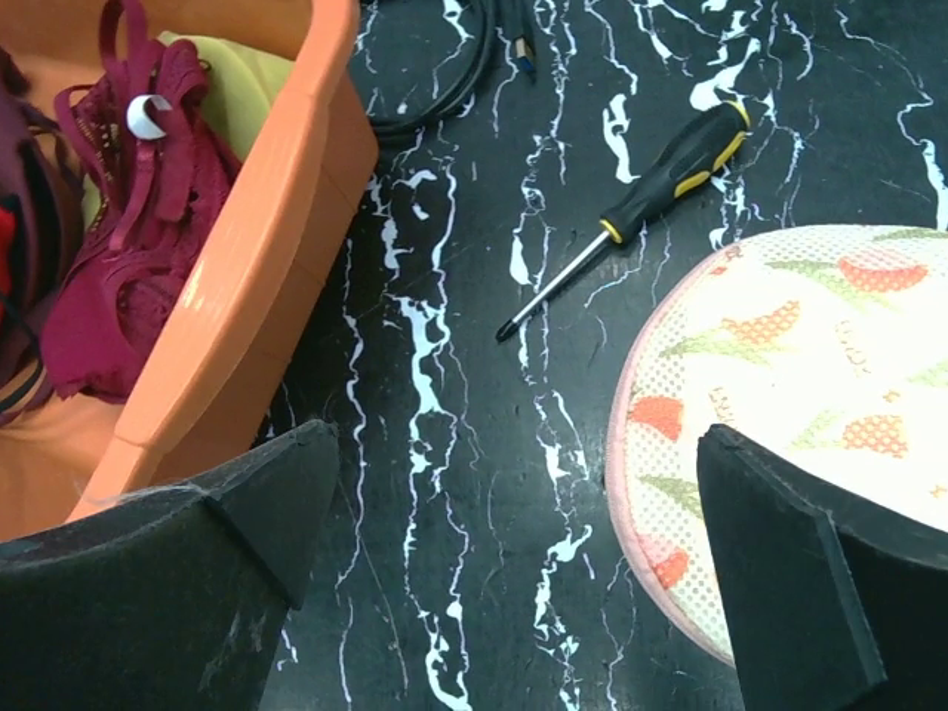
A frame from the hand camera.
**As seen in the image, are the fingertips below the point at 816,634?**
No.

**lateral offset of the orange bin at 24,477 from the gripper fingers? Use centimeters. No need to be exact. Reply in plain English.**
To line the gripper up with the orange bin at 24,477, it needs to move 24 centimeters to the left.

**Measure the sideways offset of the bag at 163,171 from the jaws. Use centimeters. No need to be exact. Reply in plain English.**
The side offset from the fingertips to the bag at 163,171 works out to 16 centimeters to the left.

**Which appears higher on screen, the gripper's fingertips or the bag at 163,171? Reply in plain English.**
The bag at 163,171 is higher in the 2D image.

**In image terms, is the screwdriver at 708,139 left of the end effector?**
no

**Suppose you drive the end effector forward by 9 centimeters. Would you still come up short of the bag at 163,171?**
yes

